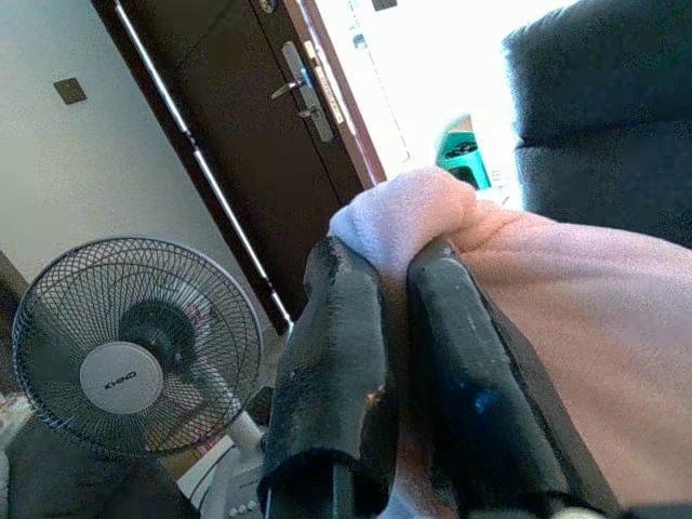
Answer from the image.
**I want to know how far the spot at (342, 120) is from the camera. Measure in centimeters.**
148.8 centimeters

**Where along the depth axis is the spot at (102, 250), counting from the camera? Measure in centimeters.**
56.9 centimeters

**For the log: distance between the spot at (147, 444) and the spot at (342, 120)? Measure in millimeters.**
1164 millimeters

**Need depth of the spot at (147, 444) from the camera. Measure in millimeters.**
621 millimeters

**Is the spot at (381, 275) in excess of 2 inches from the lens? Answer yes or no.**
Yes

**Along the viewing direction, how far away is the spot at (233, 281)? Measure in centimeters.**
62.7 centimeters

